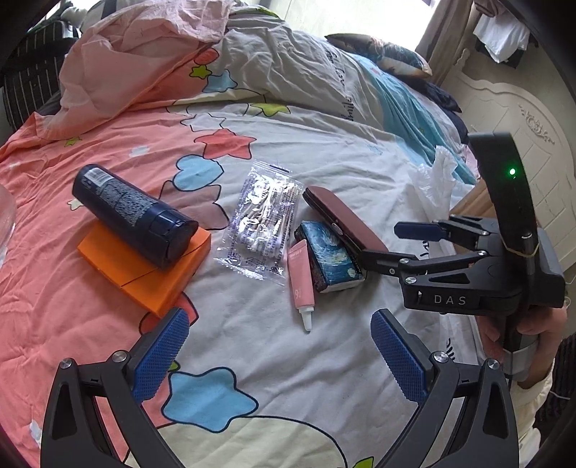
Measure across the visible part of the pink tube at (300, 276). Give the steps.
Actual size ≈ 7.5 cm
Endpoints: (296, 244), (308, 331)
Size in the image = √((308 - 296)² + (331 - 244)²) = 88 px
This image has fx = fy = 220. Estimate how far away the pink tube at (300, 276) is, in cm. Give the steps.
Distance = focal length × actual size / size in the image = 220 × 7.5 / 88 = 18.8 cm
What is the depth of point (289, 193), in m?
0.230
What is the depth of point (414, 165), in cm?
40.1
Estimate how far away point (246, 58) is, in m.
0.296
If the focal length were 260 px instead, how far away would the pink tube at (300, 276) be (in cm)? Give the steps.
Distance = focal length × actual size / size in the image = 260 × 7.5 / 88 = 22.2 cm
